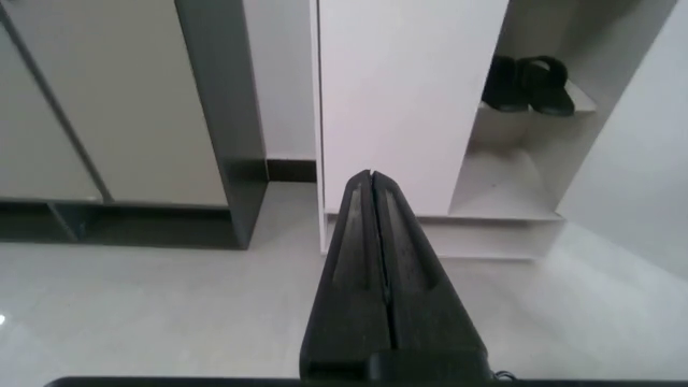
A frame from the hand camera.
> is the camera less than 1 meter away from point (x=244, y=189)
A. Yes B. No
A
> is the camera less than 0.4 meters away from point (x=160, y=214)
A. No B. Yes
A
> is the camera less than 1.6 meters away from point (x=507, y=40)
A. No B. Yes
B
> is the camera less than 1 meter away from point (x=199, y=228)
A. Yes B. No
A
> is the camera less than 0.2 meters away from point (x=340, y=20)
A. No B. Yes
A
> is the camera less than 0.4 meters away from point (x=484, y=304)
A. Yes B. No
B
